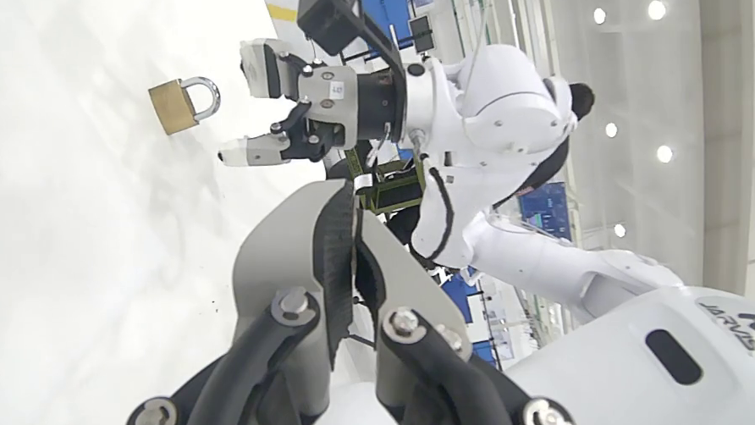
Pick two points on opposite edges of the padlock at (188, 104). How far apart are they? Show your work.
Actual size ≈ 4.3 cm
Endpoints: (179, 78), (195, 125)
Size in the image = √((195 − 179)² + (125 − 78)²) = 50 px
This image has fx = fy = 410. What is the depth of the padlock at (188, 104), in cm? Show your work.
Depth = focal length × actual size ÷ size in the image = 410 × 4.3 ÷ 50 = 35.3 cm
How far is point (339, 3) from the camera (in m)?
0.249
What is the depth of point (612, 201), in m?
5.344
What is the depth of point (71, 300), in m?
0.245
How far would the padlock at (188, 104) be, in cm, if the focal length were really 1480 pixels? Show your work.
Depth = focal length × actual size ÷ size in the image = 1480 × 4.3 ÷ 50 = 127.3 cm
